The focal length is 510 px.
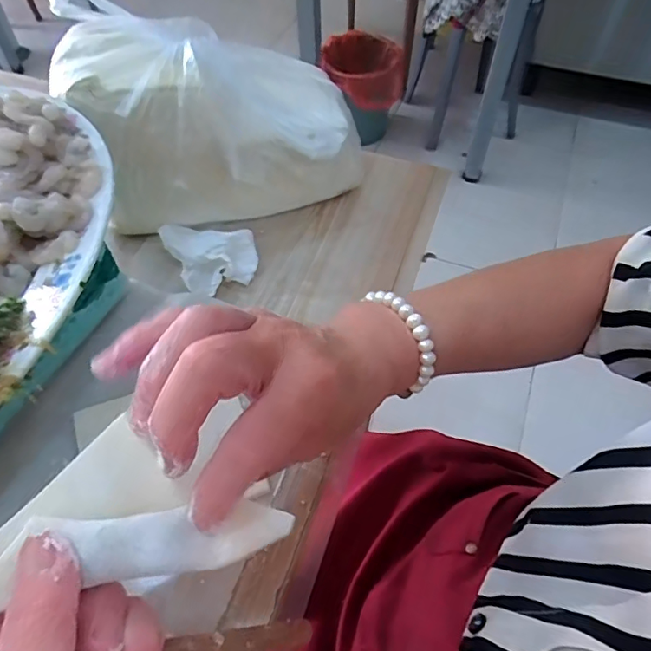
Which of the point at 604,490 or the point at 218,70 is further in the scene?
the point at 218,70

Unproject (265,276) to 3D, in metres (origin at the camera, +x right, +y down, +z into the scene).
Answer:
(-0.046, -0.037, 0.388)

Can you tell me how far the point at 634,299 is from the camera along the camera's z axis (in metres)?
0.288

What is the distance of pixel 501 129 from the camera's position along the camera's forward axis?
1.782 m

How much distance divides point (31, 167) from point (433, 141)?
1.636 meters

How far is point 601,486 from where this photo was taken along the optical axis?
0.898ft

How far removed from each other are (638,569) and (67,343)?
1.122 feet

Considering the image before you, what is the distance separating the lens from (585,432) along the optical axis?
77.1cm

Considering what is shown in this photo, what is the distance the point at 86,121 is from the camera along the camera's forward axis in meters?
0.323

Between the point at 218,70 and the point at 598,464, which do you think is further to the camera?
the point at 218,70

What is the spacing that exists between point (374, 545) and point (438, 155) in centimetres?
153.2

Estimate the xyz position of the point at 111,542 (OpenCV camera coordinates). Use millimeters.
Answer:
(-80, 81, 191)

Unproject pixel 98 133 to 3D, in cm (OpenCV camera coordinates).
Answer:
(-14.1, -11.9, 31.5)

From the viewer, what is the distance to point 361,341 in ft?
0.841

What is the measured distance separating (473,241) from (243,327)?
1701 millimetres

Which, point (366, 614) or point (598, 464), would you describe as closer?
point (598, 464)

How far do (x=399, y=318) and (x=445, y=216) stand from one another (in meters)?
1.530

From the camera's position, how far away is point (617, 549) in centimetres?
24.7

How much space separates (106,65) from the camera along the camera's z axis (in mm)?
325

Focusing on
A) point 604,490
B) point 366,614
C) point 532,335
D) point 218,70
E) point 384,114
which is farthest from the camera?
point 384,114

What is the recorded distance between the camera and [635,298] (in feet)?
0.943

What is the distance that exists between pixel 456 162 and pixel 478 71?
0.286 metres

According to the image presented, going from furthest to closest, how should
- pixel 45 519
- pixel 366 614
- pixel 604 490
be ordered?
1. pixel 366 614
2. pixel 604 490
3. pixel 45 519
